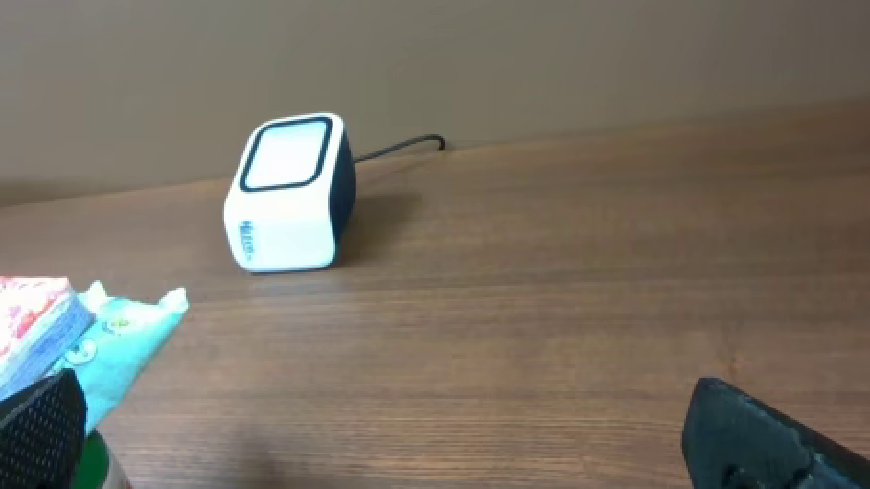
- Is the green snack bag at x=112, y=351 further left than the gripper is?
= yes
- Determine if the end effector, advanced 66 millimetres along its pointing direction, would still be short of the green snack bag at x=112, y=351.
= yes
